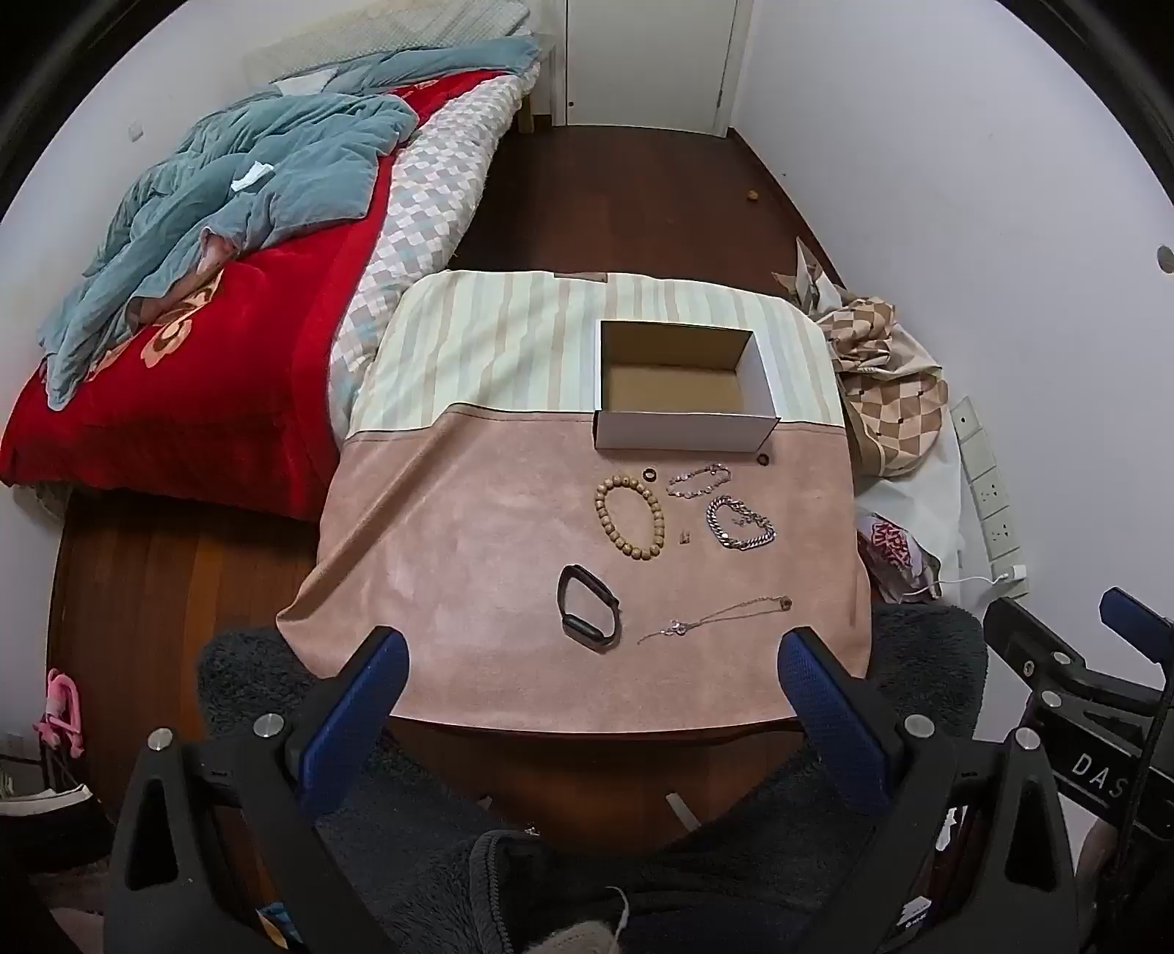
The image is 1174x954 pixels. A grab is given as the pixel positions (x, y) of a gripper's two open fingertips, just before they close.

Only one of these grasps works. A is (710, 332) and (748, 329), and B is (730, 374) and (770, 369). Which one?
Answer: B

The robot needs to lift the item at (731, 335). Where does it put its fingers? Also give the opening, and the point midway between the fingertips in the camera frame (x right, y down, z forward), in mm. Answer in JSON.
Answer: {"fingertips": [[572, 391], [621, 393]], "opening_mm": 50, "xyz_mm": [6, -106, 441]}

